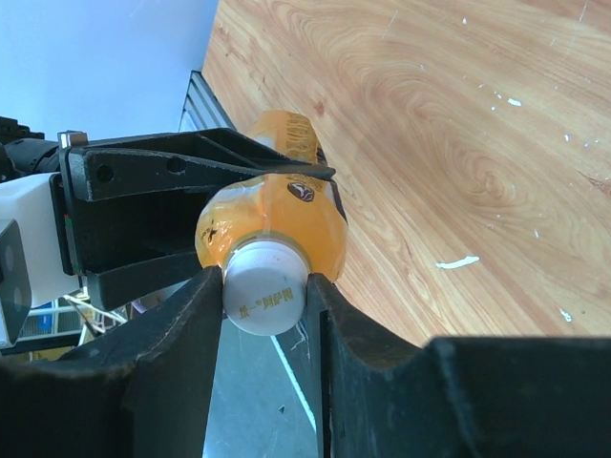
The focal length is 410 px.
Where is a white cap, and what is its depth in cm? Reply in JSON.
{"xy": [265, 271], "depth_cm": 13.8}
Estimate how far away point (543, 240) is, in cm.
22.9
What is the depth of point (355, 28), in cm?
36.1
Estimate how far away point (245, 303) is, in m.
0.140
